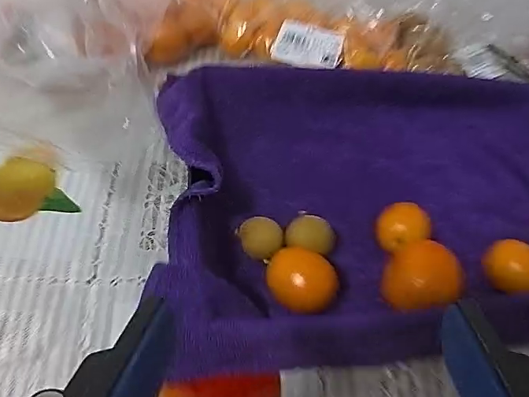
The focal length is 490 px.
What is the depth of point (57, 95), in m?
0.345
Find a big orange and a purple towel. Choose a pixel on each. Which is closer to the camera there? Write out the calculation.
Big orange: pixel (424, 276), depth: about 23.5 cm
Purple towel: pixel (279, 144), depth: about 34.1 cm
Comparison: 23.5 < 34.1
Answer: big orange
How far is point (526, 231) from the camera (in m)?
0.313
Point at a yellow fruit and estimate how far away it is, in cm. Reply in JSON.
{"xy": [17, 187], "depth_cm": 27.7}
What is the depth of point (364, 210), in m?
0.306
